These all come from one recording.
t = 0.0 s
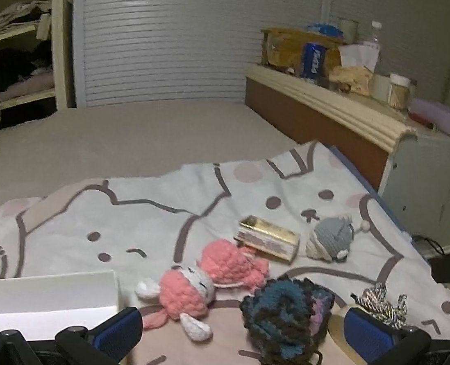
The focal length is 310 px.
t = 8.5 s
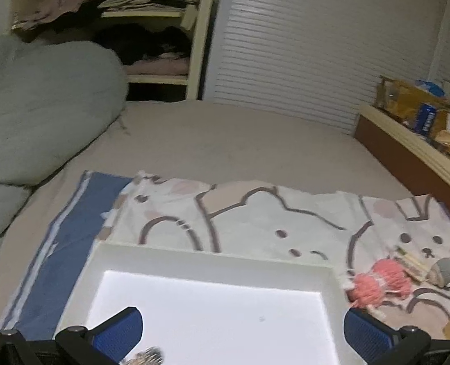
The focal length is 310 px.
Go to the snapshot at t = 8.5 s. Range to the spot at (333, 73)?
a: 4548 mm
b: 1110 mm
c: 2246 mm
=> b
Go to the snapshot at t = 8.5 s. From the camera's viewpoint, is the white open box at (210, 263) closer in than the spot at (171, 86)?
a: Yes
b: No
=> a
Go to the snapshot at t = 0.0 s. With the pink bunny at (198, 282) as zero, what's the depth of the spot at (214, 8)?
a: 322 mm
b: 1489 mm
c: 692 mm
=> c
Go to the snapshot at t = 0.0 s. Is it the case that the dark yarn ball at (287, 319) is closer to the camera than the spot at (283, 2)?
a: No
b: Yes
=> b
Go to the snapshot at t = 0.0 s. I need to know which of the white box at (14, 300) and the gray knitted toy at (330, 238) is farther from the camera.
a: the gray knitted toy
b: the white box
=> a
